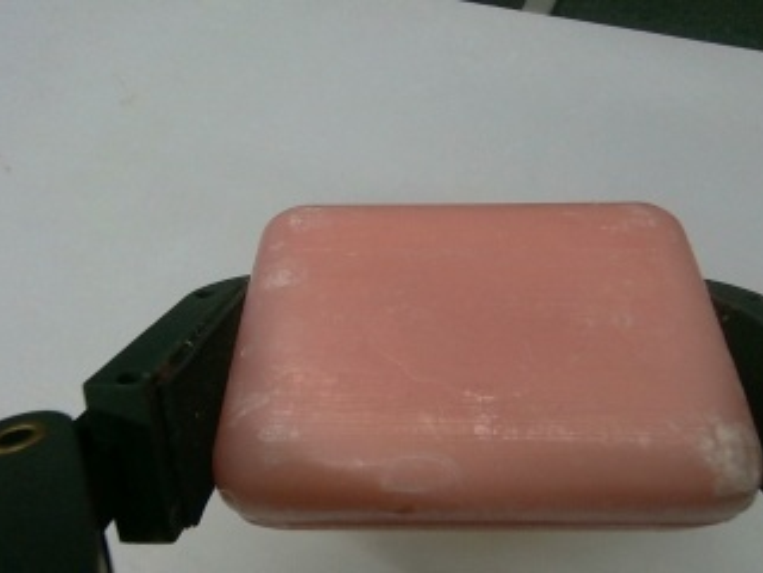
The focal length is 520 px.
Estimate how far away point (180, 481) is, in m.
0.070
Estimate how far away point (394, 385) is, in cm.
7.1
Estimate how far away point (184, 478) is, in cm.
7.1
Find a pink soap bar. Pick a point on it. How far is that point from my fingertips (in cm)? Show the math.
Where the fingertips would meet: pixel (466, 326), depth ~ 11.2 cm
Pink soap bar: pixel (485, 380), depth ~ 7.1 cm
Forward = object depth - fingertip depth = 7.1 - 11.2 = -4.1 cm
Right of the fingertips ~ -0.1 cm
Down from the fingertips ~ 0.4 cm
Total distance = sqrt(forward**2 + right**2 + down**2) = sqrt((-4.1)**2 + (-0.1)**2 + 0.4**2) = 4.1 cm
